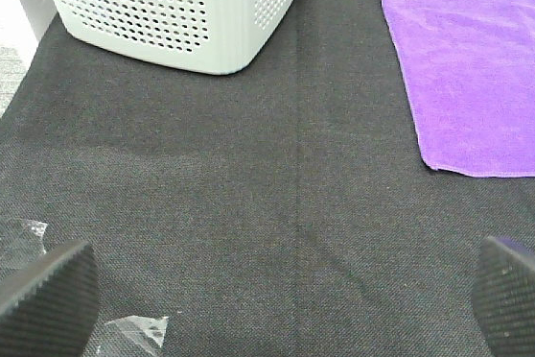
Could you work out how far sideways the hand has to go to line up with the towel at (498, 57)? Reply in plain English. -> 9 inches right, approximately.
Determine the axial distance between the fingertips and the towel at (498, 57). Reply in plain English. -> Roughly 15 inches.
